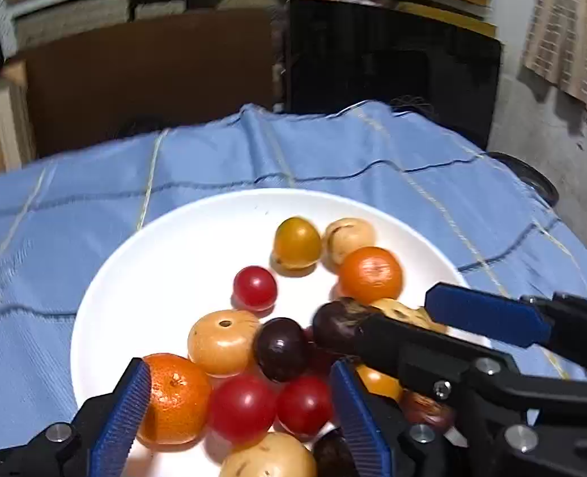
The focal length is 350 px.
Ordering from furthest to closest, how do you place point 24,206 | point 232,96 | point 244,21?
point 232,96
point 244,21
point 24,206

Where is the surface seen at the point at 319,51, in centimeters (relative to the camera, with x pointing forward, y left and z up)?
(102.7, -10.3, 61.1)

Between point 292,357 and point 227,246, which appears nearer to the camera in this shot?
point 292,357

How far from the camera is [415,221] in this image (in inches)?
13.14

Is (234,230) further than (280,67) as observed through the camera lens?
No

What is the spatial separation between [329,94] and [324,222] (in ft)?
3.196

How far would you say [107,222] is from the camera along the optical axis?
30.2cm

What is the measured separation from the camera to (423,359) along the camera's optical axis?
89mm

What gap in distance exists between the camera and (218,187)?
0.355 meters

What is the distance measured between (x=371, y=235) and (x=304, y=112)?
39.03 inches

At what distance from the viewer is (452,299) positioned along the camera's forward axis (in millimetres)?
140

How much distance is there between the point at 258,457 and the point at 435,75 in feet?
4.638

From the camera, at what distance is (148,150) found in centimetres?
40.5

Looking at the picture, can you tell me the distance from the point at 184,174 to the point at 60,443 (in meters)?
0.344

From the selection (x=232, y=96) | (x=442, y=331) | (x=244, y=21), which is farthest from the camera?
(x=232, y=96)

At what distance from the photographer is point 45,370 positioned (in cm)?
17.4

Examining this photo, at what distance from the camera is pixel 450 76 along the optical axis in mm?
1203

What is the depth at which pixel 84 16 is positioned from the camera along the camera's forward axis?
2.656 ft

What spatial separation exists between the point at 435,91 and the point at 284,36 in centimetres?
61.7

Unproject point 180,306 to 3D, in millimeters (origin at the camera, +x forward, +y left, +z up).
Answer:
(223, 76, -46)

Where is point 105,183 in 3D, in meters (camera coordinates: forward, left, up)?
(0.354, 0.211, 0.068)

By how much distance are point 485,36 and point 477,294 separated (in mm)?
1521

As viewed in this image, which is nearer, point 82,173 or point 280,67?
point 82,173
